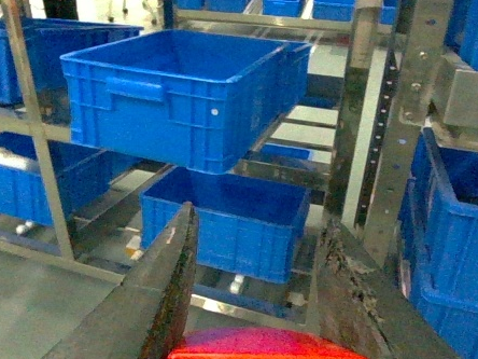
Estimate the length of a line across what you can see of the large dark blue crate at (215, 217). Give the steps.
Actual span: about 42.1 cm
Edge pixels: (141, 199), (298, 238)
Apparent span = sqrt((298 - 141)^2 + (238 - 199)^2) = 162 px
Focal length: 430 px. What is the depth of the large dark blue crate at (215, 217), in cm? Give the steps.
Depth = focal length * actual span / apparent span = 430 * 42.1 / 162 = 111.7 cm
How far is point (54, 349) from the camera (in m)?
0.064
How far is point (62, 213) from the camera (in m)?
1.069
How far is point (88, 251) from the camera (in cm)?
122.7
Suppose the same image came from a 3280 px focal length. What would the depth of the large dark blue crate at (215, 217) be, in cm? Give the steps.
Depth = focal length * actual span / apparent span = 3280 * 42.1 / 162 = 852.4 cm
